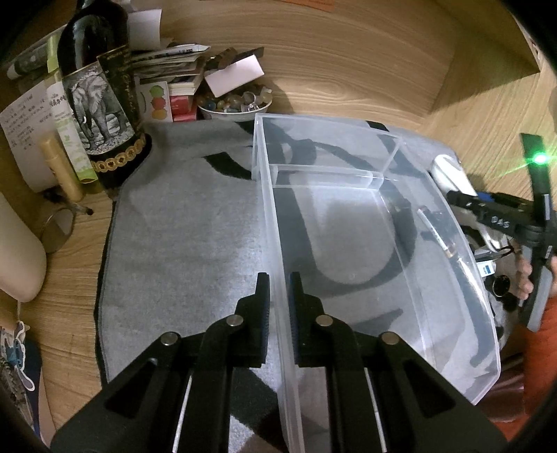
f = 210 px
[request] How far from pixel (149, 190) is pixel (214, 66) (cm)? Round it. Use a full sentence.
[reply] The 3D distance between pixel (214, 66) and pixel (149, 190) comes to 17 cm.
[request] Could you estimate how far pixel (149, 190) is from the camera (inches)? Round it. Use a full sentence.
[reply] Measured from the camera, pixel (149, 190) is 7 in away.
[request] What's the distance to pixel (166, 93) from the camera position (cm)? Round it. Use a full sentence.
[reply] From the lens, pixel (166, 93) is about 18 cm away.
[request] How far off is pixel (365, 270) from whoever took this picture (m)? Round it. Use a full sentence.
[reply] The depth of pixel (365, 270) is 0.18 m.
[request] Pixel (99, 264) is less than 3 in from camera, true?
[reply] No.
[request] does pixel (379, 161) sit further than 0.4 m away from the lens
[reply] No.
